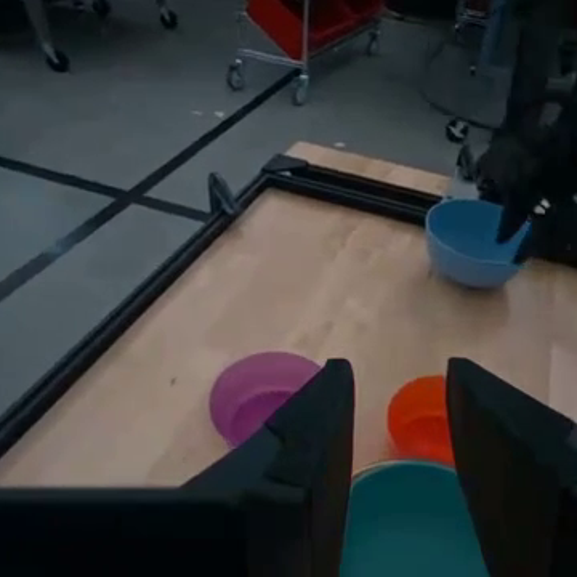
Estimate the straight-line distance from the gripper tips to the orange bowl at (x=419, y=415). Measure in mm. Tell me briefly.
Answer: My estimate: 431 millimetres.
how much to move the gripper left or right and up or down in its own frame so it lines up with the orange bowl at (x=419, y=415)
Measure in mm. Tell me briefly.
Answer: You'd move 52 millimetres to the right and 240 millimetres down.
